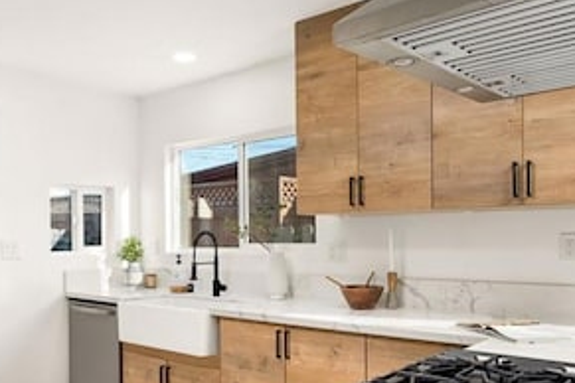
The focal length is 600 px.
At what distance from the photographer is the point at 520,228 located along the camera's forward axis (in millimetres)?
2821

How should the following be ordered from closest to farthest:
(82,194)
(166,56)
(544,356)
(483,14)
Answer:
(483,14)
(544,356)
(166,56)
(82,194)

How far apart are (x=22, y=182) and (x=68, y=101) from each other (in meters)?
0.69

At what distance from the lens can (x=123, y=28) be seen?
10.6 ft

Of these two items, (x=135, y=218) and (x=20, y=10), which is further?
(x=135, y=218)

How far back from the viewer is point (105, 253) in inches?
177

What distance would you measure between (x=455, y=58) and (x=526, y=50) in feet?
0.52

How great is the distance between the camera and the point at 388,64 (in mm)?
1538

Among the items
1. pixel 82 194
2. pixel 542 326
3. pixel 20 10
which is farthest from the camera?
pixel 82 194

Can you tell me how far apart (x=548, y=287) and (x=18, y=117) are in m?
3.34

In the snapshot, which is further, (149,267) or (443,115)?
(149,267)

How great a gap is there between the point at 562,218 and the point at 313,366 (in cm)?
130

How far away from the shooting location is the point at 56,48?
3.54 meters

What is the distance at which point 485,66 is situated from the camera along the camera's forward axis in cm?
158

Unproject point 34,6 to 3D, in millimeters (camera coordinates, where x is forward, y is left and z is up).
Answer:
(2939, 1222, 880)

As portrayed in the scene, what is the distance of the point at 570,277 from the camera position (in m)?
2.65

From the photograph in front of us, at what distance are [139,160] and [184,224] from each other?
2.16ft

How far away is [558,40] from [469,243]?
1729 millimetres

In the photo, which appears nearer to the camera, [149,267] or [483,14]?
[483,14]

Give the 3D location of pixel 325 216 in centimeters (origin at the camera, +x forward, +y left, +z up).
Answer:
(348, -21, -15)

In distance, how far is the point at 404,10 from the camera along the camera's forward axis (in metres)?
1.27

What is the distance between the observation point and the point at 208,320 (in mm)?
3153

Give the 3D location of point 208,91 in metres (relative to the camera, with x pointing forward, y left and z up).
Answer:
(4.25, 0.56, 0.68)
